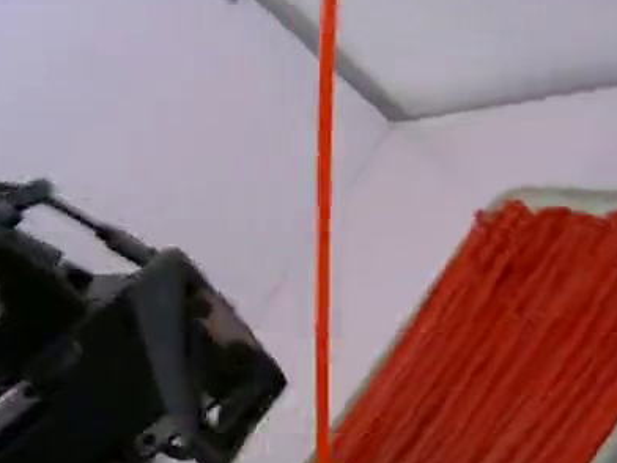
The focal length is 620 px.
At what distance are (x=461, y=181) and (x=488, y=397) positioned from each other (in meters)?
0.31

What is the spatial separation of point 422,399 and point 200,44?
62.6cm

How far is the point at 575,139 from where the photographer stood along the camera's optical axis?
1.846ft

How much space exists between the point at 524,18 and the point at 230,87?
1.464ft

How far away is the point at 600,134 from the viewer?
21.13 inches

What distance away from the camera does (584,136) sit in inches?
21.76

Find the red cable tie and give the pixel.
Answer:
(325,218)

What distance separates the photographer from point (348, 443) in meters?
0.52

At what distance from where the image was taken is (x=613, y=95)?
1.835 ft

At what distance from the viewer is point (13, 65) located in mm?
828

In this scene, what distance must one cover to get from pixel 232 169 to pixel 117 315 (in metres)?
0.71

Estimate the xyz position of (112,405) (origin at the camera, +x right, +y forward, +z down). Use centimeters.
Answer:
(-7.4, 23.0, 6.6)

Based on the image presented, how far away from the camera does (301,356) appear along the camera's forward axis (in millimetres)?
720

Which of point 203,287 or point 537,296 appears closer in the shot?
point 203,287

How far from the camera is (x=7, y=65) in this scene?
826mm

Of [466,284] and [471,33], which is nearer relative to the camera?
[466,284]

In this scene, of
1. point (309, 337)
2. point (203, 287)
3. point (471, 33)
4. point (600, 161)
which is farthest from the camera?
point (309, 337)

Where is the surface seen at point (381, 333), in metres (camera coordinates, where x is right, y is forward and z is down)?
(0.074, 0.617, 0.103)
